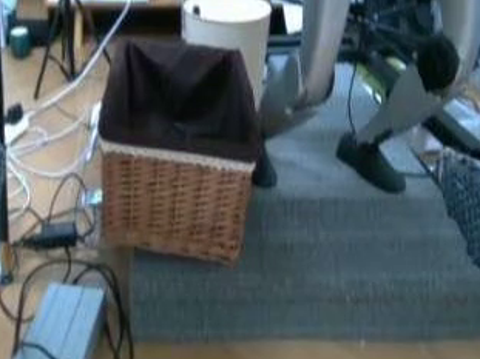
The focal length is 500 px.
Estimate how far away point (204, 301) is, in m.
1.01
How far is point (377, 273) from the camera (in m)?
1.02
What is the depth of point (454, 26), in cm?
102.0
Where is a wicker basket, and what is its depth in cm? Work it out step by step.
Location: (169, 202)
Edges: (104, 192), (244, 213)
Size in pixels = sqrt((244 - 104)^2 + (213 - 192)^2) = 142 px
Physical size ≈ 28.4 cm
Depth = focal length * physical size / size in pixels = 500 * 28.4 / 142 = 100.0 cm
